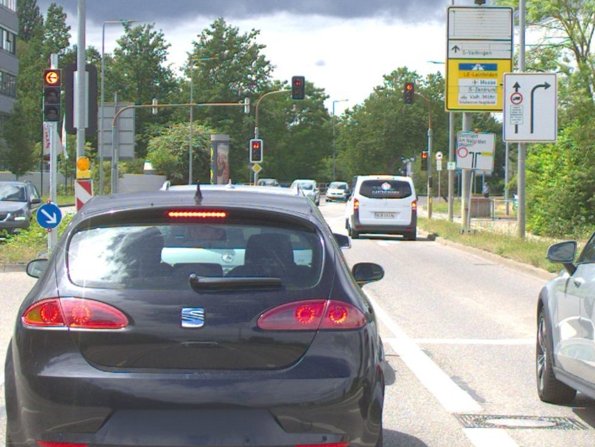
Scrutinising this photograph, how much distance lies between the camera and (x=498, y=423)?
541 inches

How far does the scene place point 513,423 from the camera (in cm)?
1374

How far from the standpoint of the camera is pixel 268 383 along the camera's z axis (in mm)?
9156

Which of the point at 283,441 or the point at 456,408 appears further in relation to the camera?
the point at 456,408

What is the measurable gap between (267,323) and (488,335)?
1262 cm

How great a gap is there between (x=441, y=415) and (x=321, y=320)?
493 cm

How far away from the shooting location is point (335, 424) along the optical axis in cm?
912

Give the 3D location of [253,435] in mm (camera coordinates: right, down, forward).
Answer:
(-186, 896, 9086)

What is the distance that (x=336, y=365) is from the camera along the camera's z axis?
9224 mm

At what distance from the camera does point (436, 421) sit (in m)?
13.5

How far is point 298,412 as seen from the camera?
9086mm

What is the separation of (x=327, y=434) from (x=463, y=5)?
204ft

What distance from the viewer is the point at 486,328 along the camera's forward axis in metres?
22.7

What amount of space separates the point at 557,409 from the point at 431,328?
26.7 feet

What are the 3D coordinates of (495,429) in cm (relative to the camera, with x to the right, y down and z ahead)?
(123, 127, 1324)

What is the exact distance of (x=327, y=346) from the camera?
921cm

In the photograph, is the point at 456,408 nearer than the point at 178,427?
No

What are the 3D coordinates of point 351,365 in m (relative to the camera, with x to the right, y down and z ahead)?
(0.24, 0.61, 9.27)

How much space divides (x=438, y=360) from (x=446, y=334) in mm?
3165

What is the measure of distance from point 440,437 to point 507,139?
143 ft

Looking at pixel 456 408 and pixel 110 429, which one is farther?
pixel 456 408
